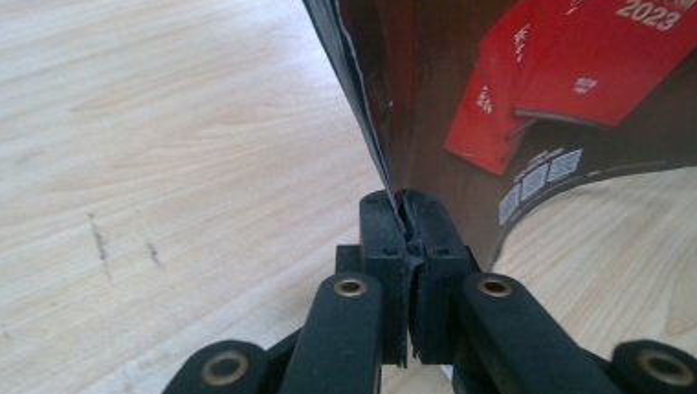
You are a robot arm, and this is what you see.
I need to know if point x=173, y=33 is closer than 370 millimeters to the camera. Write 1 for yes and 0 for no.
1
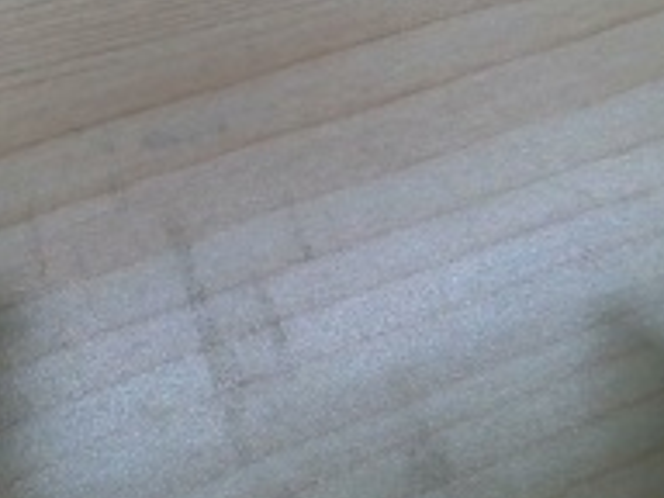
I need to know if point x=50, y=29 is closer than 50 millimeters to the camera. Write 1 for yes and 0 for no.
0
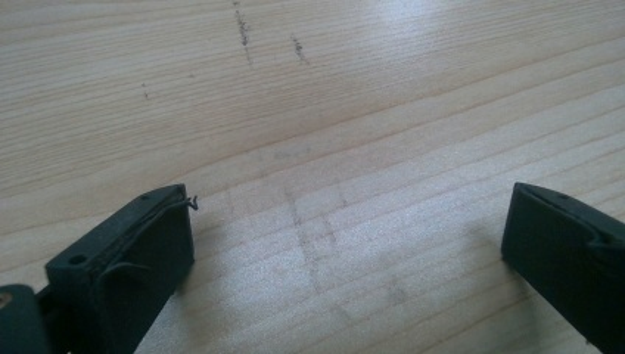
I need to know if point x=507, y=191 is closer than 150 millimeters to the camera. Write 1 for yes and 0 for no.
1
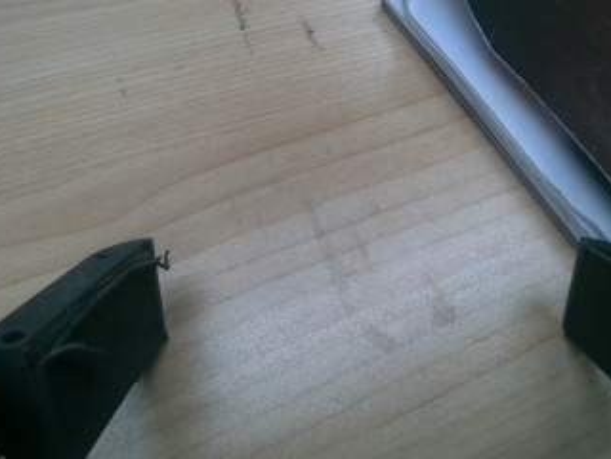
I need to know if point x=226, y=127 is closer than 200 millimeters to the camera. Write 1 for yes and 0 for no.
1
